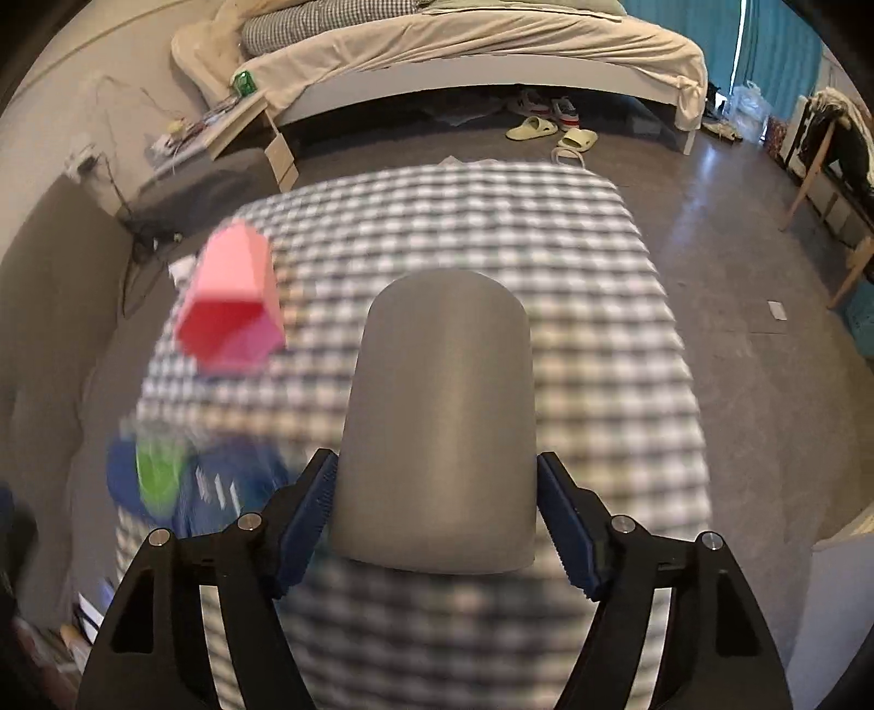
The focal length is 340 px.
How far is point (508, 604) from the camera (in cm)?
12.0
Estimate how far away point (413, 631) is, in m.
0.120
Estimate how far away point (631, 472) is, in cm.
13.6
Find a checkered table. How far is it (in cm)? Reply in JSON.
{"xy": [573, 262], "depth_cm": 19.3}
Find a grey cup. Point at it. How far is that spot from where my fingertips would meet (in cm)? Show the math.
Where the fingertips would meet: at (439, 460), depth ≈ 12.9 cm
Grey cup: at (441, 421), depth ≈ 9.6 cm
Forward = object depth - fingertip depth = 9.6 - 12.9 = -3.3 cm
Right of the fingertips ≈ 0.0 cm
Down from the fingertips ≈ -2.1 cm
Total distance = √(forward² + right² + down²) = √((-3.3)² + 0.0² + (-2.1)²) = 3.9 cm
